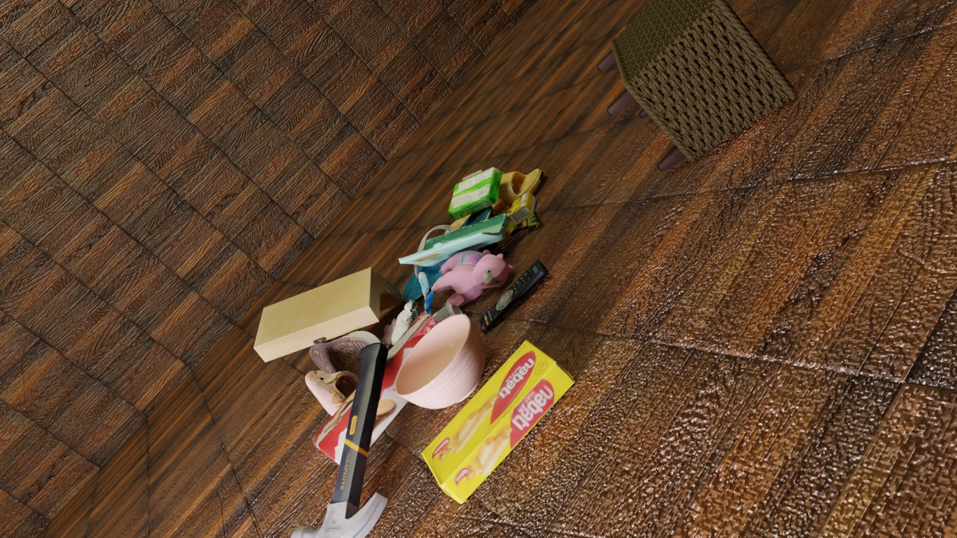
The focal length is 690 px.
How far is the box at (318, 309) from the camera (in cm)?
140.9
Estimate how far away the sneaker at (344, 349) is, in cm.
138.4
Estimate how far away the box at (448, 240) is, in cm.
128.3
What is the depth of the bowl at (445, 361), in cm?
99.7
